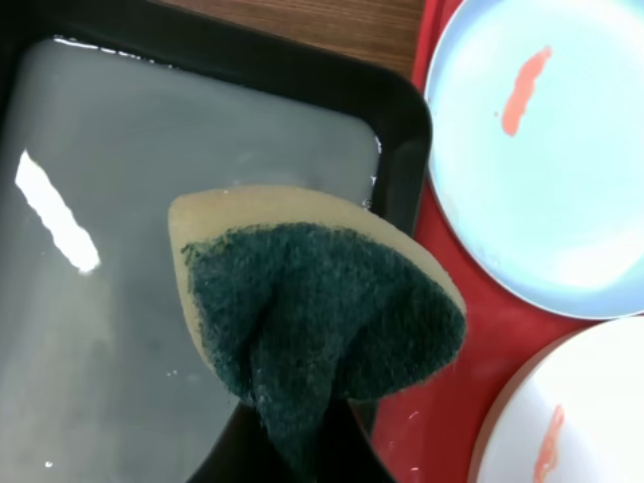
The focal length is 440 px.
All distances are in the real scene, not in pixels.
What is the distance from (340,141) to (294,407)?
0.164 m

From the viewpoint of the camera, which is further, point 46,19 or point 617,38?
point 617,38

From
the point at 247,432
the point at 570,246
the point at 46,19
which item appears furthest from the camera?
the point at 570,246

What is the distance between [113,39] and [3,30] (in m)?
0.042

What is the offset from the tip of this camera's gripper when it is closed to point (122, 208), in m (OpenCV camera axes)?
(-0.084, -0.049, 0.097)

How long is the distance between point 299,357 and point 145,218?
14.7cm

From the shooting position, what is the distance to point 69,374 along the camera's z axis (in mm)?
185

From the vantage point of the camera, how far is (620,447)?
0.243m

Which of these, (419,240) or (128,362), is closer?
(128,362)

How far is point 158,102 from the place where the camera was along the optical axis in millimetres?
196

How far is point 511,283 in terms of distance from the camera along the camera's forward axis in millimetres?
226

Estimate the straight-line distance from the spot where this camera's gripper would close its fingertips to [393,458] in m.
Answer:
0.149

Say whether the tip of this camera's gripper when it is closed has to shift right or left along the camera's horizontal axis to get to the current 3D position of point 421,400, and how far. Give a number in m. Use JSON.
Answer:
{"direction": "right", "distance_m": 0.056}

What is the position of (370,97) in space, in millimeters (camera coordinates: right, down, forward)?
(22, -65, 196)

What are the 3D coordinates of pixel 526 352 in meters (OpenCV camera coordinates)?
(0.107, 0.058, 0.234)

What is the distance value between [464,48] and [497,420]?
0.190m

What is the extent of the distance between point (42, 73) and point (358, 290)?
190 millimetres

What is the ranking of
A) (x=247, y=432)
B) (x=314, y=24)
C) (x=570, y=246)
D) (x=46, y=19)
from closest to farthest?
(x=247, y=432), (x=46, y=19), (x=314, y=24), (x=570, y=246)

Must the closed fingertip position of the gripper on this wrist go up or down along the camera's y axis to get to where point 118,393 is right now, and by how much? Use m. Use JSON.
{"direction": "down", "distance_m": 0.035}

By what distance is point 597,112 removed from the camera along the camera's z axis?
244 millimetres

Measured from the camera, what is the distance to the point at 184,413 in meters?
0.196

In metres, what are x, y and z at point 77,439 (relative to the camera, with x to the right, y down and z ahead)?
(-0.109, 0.088, 0.186)

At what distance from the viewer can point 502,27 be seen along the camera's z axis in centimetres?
23.1

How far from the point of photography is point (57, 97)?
0.187 meters

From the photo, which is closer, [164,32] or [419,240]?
[164,32]

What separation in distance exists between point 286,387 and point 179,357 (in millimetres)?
142

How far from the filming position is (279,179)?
207mm
